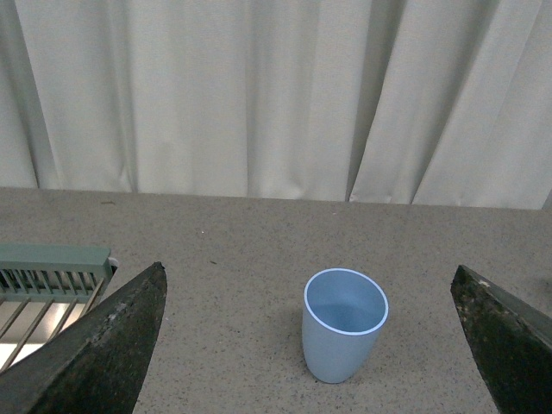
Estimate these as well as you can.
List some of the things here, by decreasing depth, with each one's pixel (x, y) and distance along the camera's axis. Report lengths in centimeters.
- white curtain: [443, 102]; 57.8 cm
- green dish rack: [47, 275]; 48.9 cm
- light blue cup: [345, 312]; 37.3 cm

